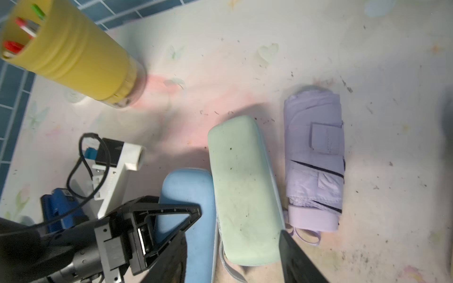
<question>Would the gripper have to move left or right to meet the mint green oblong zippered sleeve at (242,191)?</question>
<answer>right</answer>
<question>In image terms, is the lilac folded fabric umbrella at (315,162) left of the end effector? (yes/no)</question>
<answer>no</answer>
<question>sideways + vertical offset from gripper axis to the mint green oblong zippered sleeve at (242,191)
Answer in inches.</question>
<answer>right by 0.6 inches; down by 1.8 inches</answer>
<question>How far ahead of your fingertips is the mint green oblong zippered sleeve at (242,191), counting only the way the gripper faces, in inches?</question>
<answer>about 3.6 inches</answer>
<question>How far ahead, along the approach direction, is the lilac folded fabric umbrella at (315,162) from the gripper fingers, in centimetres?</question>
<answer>about 9.8 centimetres</answer>
